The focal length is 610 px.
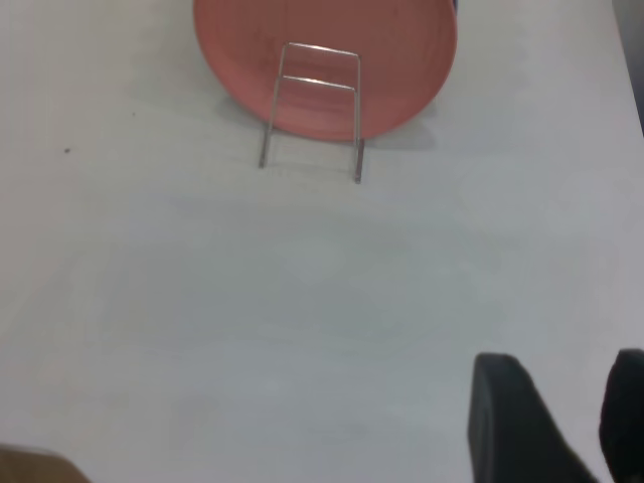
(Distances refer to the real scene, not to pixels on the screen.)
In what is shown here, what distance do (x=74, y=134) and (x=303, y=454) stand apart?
0.34 meters

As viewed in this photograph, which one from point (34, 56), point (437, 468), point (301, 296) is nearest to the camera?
point (437, 468)

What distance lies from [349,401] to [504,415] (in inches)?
13.52

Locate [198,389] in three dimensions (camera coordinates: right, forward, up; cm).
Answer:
(-8.2, 43.0, -10.0)

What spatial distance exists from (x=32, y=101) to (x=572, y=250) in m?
0.49

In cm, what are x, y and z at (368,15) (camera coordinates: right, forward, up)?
(4.0, 47.4, 17.8)

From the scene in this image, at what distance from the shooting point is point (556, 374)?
1.489ft

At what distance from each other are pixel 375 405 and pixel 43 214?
0.30 metres

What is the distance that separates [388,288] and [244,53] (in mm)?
227

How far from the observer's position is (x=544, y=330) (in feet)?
1.55

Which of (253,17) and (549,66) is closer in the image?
(253,17)

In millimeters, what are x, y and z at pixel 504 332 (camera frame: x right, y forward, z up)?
(143, 469, -66)

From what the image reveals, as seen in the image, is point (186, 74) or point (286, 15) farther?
point (186, 74)

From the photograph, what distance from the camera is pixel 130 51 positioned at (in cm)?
59.5

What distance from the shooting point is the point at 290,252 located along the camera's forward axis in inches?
19.40

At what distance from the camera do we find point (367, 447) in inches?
16.44

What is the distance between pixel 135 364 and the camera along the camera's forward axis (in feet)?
1.43

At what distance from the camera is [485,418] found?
0.11 metres

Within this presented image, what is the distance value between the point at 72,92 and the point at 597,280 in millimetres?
484

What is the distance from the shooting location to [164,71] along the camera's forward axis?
0.58m

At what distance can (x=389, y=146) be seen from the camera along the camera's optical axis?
556 millimetres

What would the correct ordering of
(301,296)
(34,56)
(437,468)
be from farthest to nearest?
1. (34,56)
2. (301,296)
3. (437,468)

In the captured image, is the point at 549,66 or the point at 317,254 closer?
the point at 317,254
